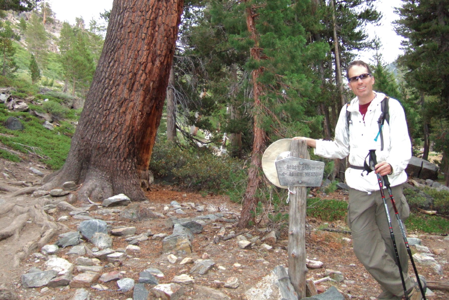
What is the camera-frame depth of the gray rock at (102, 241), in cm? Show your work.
Edge pixels: (90, 240), (112, 240)
Physical size parallel to the image plane ≈ 26.4 cm
Apparent size = 112 - 90 = 22 px
Focal length ≈ 350 px
Depth = focal length · physical size / apparent size = 350 · 26.4 / 22 = 420.0 cm
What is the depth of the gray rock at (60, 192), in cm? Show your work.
Edge pixels: (49, 192), (69, 192)
Physical size parallel to the image plane ≈ 35.5 cm
Apparent size = 69 - 49 = 20 px
Depth = focal length · physical size / apparent size = 350 · 35.5 / 20 = 621.2 cm
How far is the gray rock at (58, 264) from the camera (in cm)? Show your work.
Edge pixels: (46, 260), (71, 271)
Physical size parallel to the image plane ≈ 27.3 cm
Apparent size = √((71 - 46)² + (271 - 260)²) = 27 px
Depth = focal length · physical size / apparent size = 350 · 27.3 / 27 = 353.9 cm
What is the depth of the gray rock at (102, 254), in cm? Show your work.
Edge pixels: (94, 257), (114, 250)
Physical size parallel to the image plane ≈ 23.4 cm
Apparent size = √((114 - 94)² + (257 - 250)²) = 21 px
Depth = focal length · physical size / apparent size = 350 · 23.4 / 21 = 390.0 cm
